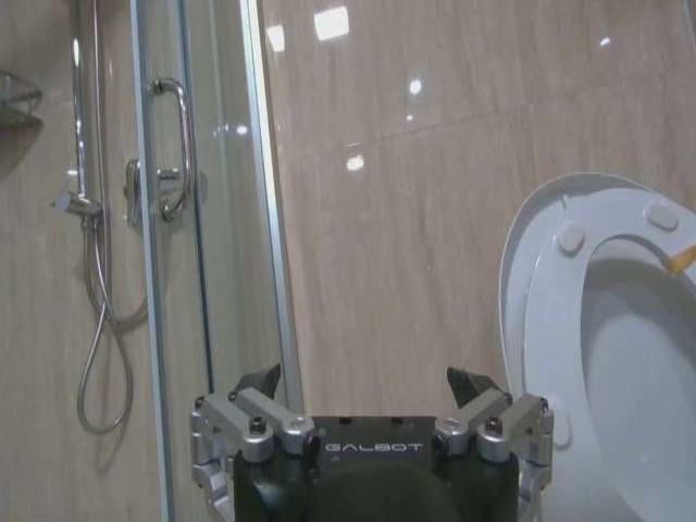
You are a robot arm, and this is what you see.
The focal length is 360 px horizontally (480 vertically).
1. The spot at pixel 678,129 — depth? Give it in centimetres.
Roughly 83.8 centimetres.
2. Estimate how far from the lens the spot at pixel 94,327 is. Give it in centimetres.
Roughly 92.1 centimetres.
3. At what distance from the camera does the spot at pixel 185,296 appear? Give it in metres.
Roughly 0.499 metres.
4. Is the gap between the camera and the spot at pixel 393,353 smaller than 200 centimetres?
Yes.
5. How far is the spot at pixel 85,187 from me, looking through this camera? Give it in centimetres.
Roughly 92.5 centimetres.
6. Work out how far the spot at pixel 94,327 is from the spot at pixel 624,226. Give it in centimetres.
Roughly 116.6 centimetres.
